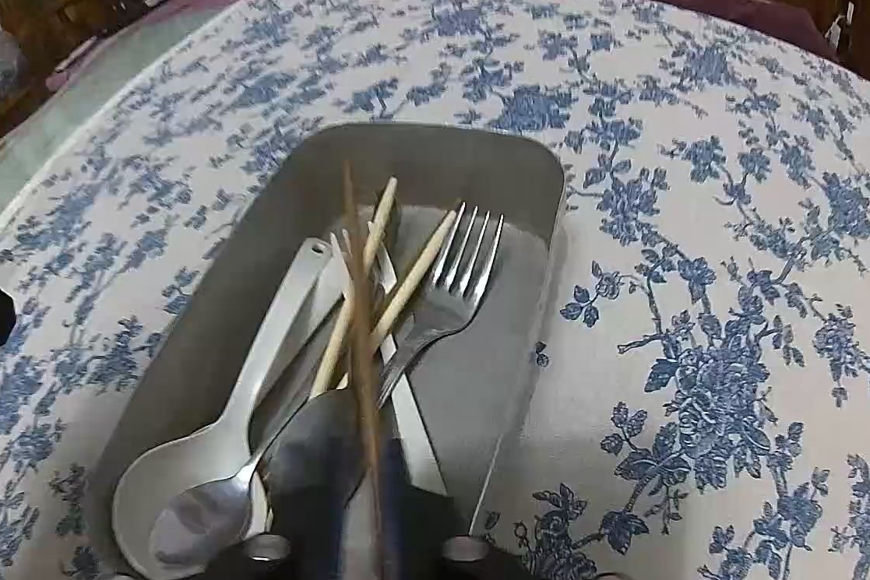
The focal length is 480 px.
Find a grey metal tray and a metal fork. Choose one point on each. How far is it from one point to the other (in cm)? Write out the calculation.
Grey metal tray: at (473, 378), depth ≈ 18.7 cm
Metal fork: at (451, 298), depth ≈ 20.6 cm
Gap in the image plane ≈ 3.4 cm
Depth gap = 20.6 - 18.7 = 1.9 cm
Straight-line distance = sqrt(gap in the image plane^2 + depth gap^2) = sqrt(3.4^2 + 1.9^2) = 3.9 cm
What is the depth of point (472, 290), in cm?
20.5
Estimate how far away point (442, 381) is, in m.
0.19
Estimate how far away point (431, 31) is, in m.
0.36
